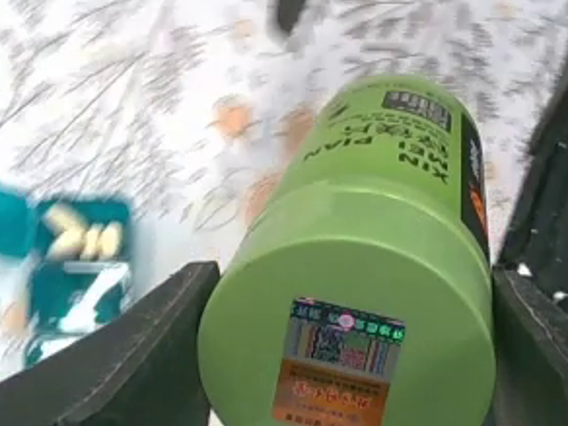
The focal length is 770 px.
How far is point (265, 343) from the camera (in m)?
0.122
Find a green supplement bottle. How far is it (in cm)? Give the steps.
Position in the image: (347, 360)
Edges: (220, 282), (489, 282)
Apparent span = 489 - 220 = 269 px
Real span: about 4.3 cm
Depth = focal length * real span / apparent span = 770 * 4.3 / 269 = 12.3 cm
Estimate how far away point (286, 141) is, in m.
0.378
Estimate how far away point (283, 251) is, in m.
0.116
